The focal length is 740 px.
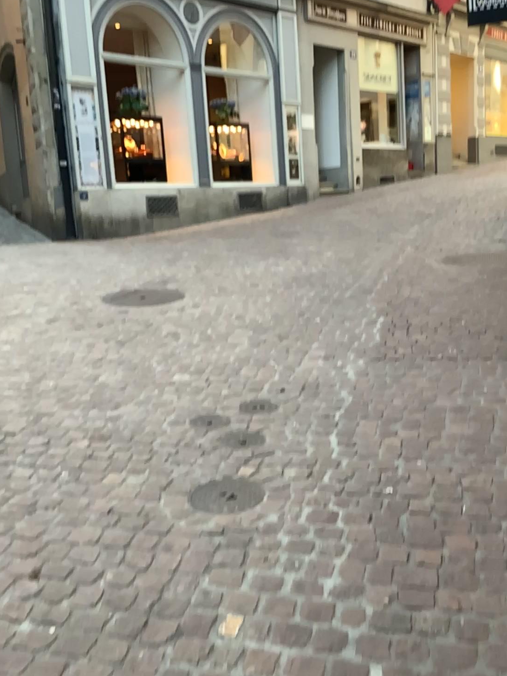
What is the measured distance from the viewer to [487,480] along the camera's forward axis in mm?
2774

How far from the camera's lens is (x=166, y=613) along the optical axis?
213 centimetres

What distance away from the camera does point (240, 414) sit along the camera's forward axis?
364cm

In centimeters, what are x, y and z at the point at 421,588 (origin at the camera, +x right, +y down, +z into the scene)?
(48, 72, 217)

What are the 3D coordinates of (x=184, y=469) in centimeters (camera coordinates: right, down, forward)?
(-28, 54, 306)

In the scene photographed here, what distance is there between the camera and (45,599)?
7.29 feet

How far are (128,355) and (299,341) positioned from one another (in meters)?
1.10

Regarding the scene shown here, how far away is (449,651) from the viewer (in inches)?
75.2

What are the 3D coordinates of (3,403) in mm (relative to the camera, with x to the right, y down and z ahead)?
(-1301, 343, 3875)

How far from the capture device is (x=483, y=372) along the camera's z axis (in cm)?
396

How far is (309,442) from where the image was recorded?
3266 mm

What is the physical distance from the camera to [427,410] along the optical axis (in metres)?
3.51

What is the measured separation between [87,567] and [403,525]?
1.04 meters

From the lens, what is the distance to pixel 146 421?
11.8 ft

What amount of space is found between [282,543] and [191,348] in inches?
97.3

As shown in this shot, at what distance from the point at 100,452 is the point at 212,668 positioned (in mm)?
1507

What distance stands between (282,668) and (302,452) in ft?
4.39
